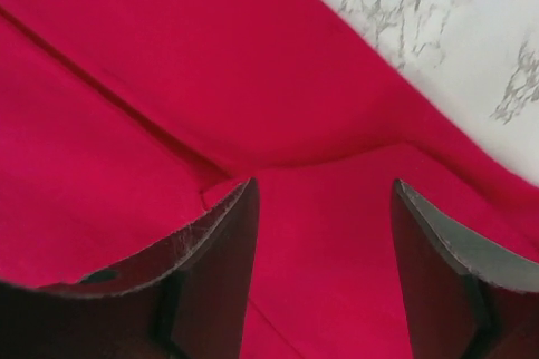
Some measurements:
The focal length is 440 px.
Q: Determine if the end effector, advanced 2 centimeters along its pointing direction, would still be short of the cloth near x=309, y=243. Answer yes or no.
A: yes
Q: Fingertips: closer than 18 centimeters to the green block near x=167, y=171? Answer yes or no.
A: I can't find the green block in this picture.
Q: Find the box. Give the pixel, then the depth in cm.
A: I'd need a view that shows the box, and this one doesn't.
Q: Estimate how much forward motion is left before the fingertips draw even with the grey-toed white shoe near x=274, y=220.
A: I can't spot any grey-toed white shoe.
